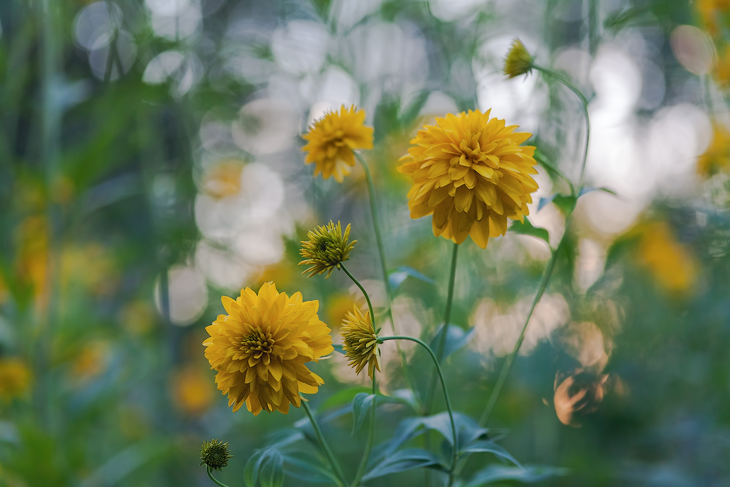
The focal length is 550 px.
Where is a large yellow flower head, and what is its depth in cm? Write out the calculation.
Position in the image: (469, 176)
Opposite edges: (401, 159), (537, 189)
Size in the image = √((537 − 401)² + (189 − 159)²) = 139 px
True size ≈ 8.0 cm
Distance from the camera = focal length × true size ÷ size in the image = 550 × 8.0 ÷ 139 = 31.7 cm
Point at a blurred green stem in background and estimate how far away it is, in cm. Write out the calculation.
Position in the image: (385, 275)
Opposite edges: (357, 153), (420, 409)
Size in the image = √((420 − 357)² + (409 − 153)²) = 264 px
True size ≈ 17.2 cm
Distance from the camera = focal length × true size ÷ size in the image = 550 × 17.2 ÷ 264 = 35.8 cm
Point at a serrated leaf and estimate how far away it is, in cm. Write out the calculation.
Position in the image: (404, 463)
Opposite edges: (363, 476), (435, 455)
Size in the image = √((435 − 363)² + (476 − 455)²) = 75 px
True size ≈ 4.4 cm
Distance from the camera = focal length × true size ÷ size in the image = 550 × 4.4 ÷ 75 = 32.3 cm
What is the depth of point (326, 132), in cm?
37.8
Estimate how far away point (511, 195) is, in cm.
30.9
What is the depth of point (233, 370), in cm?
29.5
